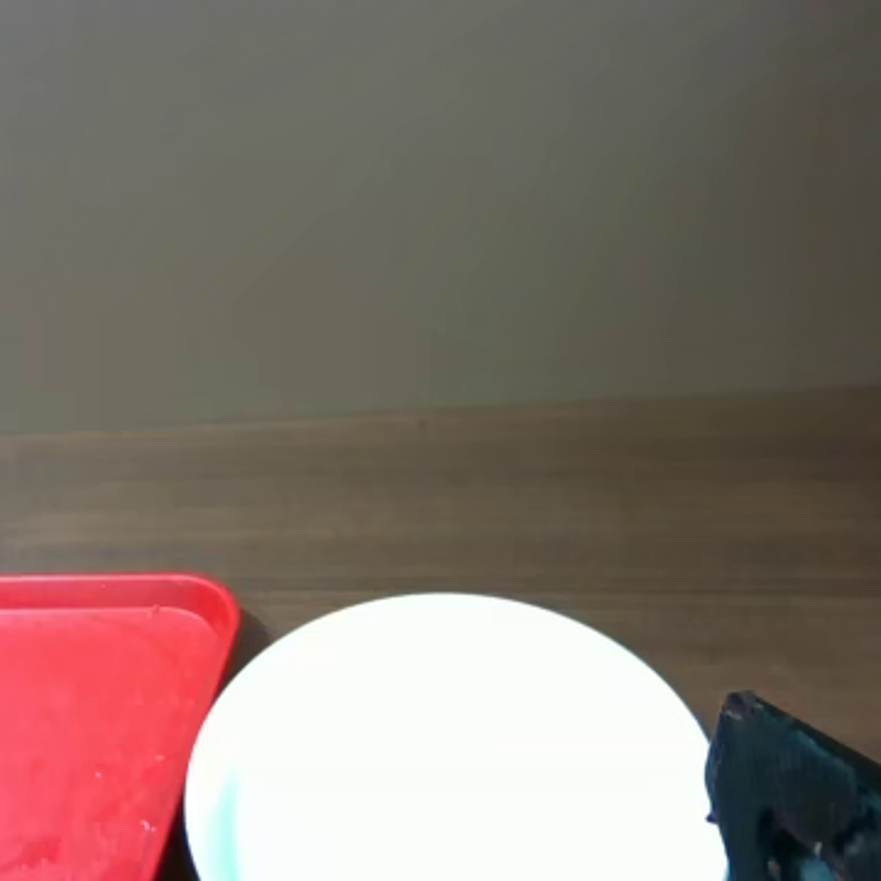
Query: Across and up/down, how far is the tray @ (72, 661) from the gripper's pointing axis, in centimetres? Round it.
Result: left: 13cm, down: 19cm
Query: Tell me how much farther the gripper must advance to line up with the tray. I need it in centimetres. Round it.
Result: 24cm
